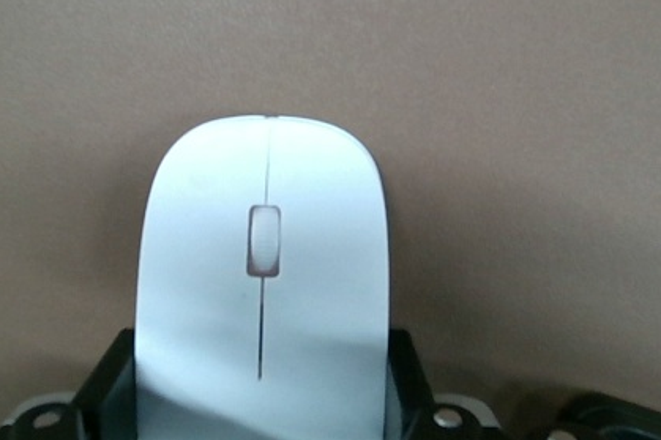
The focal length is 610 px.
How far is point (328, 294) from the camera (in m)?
0.14
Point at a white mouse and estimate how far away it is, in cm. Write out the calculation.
Position in the image: (262, 295)
Endpoints: (138, 308), (387, 308)
Apparent size = 387 - 138 = 249 px
True size ≈ 5.8 cm
Distance = focal length × true size / apparent size = 610 × 5.8 / 249 = 14.2 cm
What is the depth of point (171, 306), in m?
0.14
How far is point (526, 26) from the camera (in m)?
0.15
